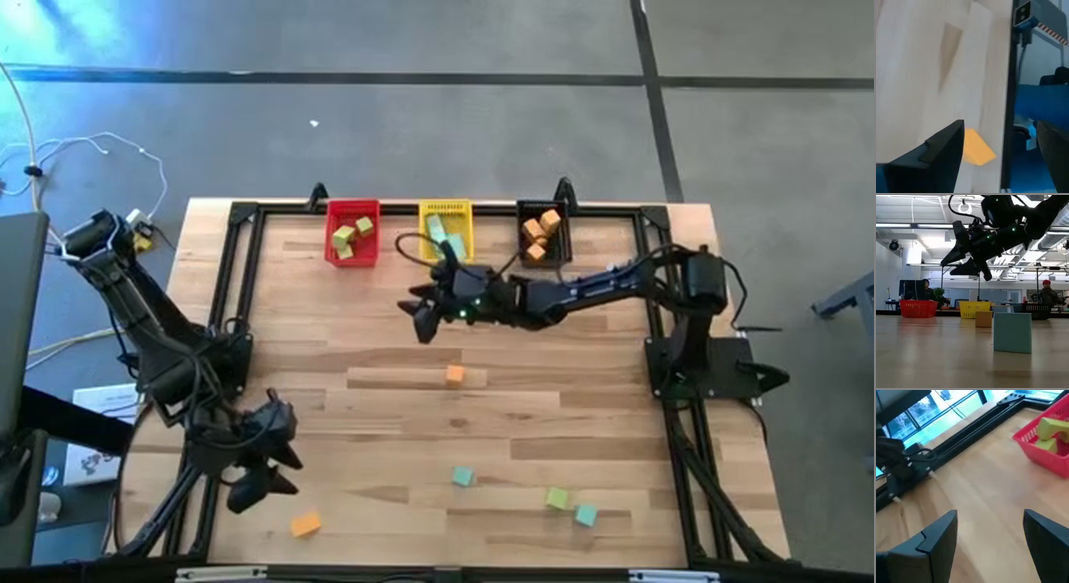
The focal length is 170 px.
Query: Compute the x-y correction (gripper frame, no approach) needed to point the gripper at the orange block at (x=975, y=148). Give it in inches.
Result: Left by 1.1 in and down by 3.7 in.
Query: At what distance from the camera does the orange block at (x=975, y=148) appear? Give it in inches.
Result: Approx. 9.6 in.
